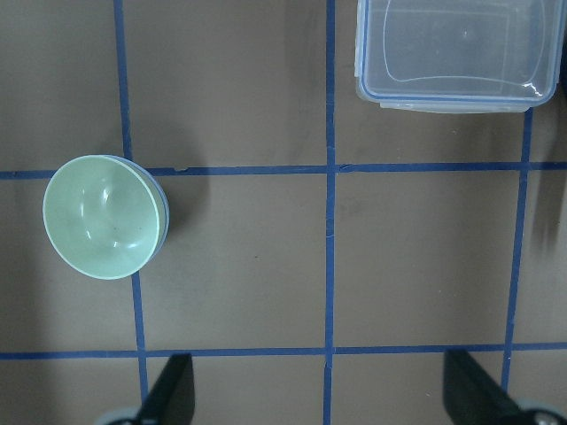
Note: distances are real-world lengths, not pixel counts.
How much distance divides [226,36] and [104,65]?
5.81 inches

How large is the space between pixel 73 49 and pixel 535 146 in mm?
565

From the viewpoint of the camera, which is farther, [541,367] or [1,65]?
[541,367]

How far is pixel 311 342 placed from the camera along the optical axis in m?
0.540

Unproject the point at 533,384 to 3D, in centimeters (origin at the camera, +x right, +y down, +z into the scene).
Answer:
(33.4, 23.9, 55.4)

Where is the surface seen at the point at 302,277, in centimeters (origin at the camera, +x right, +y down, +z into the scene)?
(1.7, 8.7, 52.4)

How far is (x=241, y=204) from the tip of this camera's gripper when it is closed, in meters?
0.361

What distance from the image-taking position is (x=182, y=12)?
47.0 cm

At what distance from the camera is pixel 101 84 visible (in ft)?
1.583

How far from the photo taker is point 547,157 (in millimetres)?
503

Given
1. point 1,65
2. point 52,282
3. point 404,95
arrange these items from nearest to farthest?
point 404,95
point 1,65
point 52,282

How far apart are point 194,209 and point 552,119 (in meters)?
0.452

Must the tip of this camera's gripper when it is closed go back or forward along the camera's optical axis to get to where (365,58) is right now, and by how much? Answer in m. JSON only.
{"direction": "forward", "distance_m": 0.249}

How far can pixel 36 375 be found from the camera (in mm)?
543

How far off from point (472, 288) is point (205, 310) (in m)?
0.348

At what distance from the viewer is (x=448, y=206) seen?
0.511m

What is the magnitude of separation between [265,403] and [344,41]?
18.72 inches

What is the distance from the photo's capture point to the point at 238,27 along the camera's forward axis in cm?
47.4

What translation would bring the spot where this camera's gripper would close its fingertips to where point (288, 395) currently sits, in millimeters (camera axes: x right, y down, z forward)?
(-12, 191, 393)

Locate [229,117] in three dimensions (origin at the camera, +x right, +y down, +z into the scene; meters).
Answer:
(-0.072, -0.111, 0.490)

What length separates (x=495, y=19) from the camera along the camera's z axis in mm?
439

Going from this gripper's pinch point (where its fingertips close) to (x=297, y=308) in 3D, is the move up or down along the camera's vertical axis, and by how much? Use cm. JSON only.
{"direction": "down", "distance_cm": 6.8}

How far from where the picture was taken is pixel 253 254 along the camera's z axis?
519 mm

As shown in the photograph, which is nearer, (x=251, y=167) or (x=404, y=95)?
(x=404, y=95)

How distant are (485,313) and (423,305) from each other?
0.083 meters

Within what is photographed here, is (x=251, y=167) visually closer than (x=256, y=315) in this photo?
Yes

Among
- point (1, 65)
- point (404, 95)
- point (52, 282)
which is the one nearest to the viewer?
point (404, 95)
